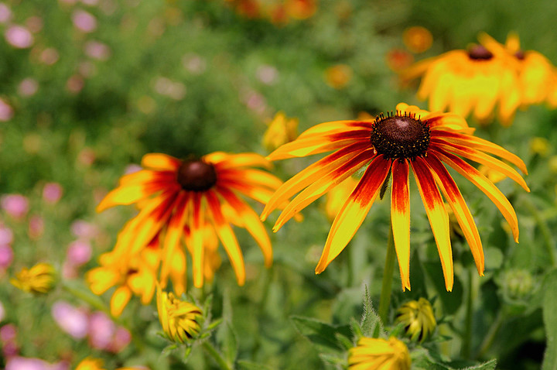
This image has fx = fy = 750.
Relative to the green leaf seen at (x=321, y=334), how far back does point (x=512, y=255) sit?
around 5.2 centimeters

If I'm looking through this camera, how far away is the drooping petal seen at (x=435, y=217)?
around 25.1 centimeters

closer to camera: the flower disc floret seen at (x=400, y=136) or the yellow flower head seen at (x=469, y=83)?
the flower disc floret

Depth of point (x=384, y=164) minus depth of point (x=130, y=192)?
around -6.1 centimeters

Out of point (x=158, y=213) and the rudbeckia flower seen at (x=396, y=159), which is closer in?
the rudbeckia flower seen at (x=396, y=159)

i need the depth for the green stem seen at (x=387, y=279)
around 26.7 centimeters

